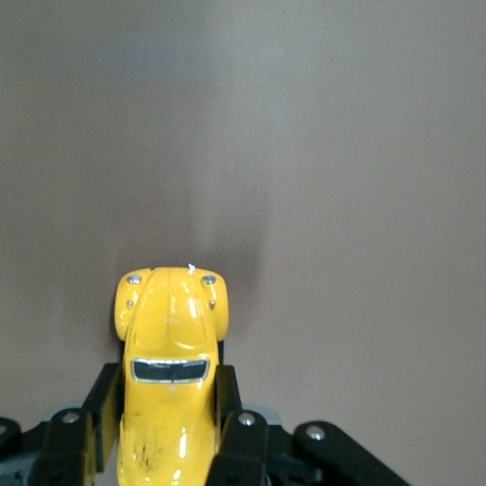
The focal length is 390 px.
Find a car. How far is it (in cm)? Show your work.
Location: (170, 375)
Endpoints: (123, 375), (215, 375)
Apparent size = 215 - 123 = 92 px
Actual size ~ 3.4 cm
Distance from the camera = focal length * actual size / apparent size = 390 * 3.4 / 92 = 14.4 cm
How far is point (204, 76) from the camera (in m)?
0.181
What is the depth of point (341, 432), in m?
0.109
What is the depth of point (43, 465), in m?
0.091
